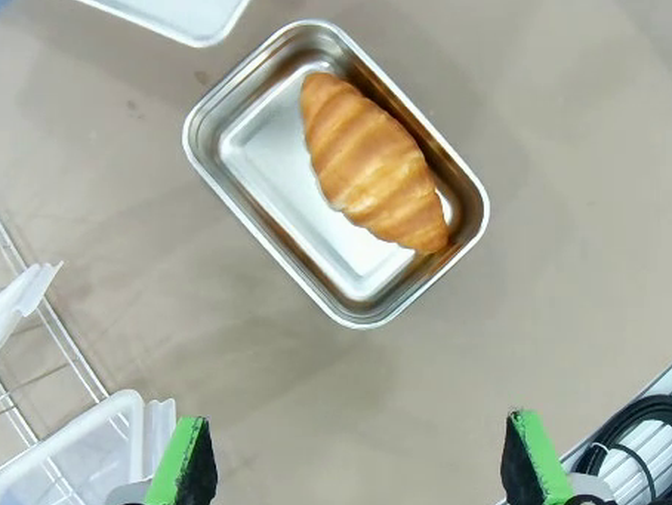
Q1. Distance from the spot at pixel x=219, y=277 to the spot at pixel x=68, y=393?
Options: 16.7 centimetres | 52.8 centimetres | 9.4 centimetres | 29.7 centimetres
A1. 16.7 centimetres

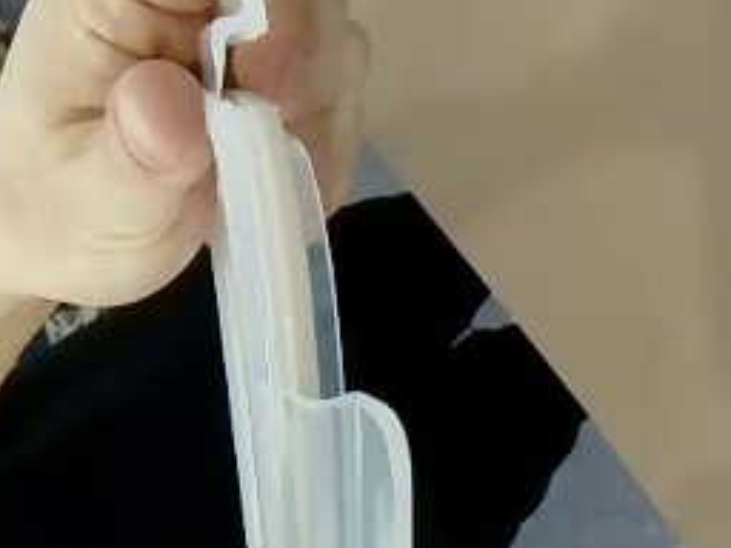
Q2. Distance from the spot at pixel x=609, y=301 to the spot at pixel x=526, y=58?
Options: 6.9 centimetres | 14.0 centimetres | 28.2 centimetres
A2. 14.0 centimetres

